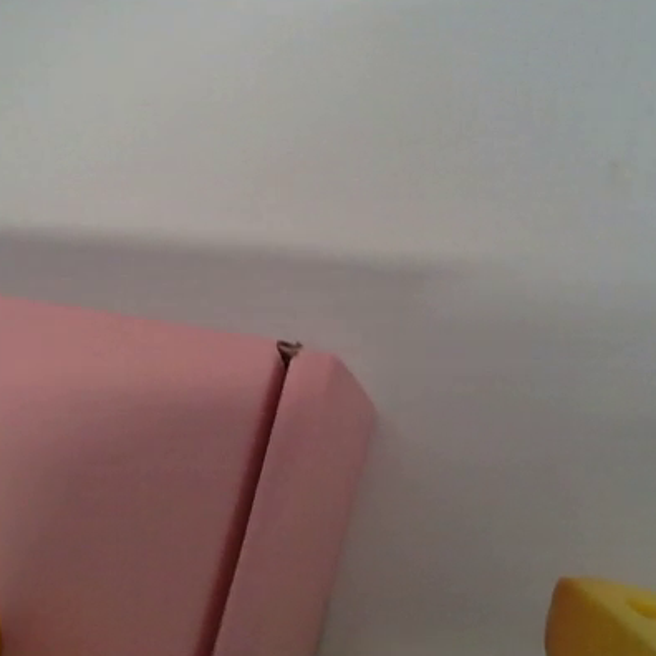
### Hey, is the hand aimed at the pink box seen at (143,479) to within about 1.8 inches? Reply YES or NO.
YES

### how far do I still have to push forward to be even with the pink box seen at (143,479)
It's 0.9 centimetres.

